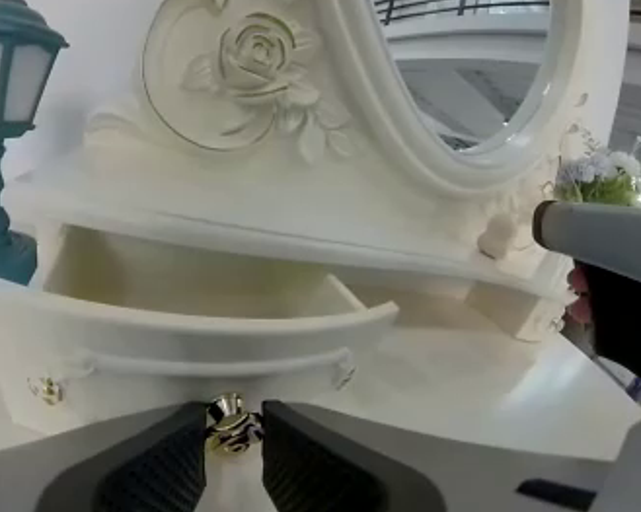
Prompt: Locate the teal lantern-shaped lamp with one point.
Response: [0, 115]

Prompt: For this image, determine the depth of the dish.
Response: I can't tell, because I don't see any dish.

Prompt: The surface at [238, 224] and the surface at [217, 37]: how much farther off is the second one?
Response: My estimate is 5.5 cm.

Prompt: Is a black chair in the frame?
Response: no

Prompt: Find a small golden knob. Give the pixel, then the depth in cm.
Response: [230, 423], 9.5 cm

